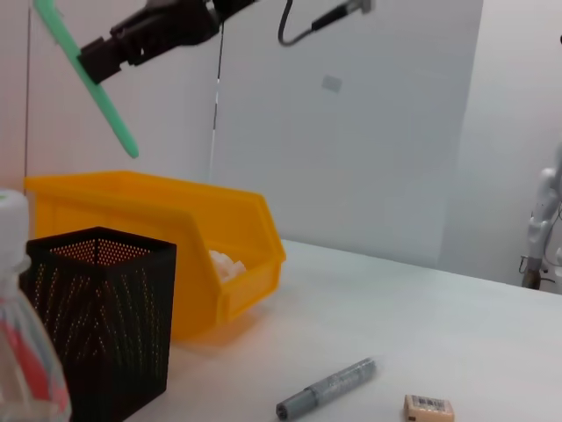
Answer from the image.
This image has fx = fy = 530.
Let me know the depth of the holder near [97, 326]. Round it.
0.3 meters
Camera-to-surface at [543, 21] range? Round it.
2.2 meters
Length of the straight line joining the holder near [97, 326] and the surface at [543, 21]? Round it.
2.4 meters
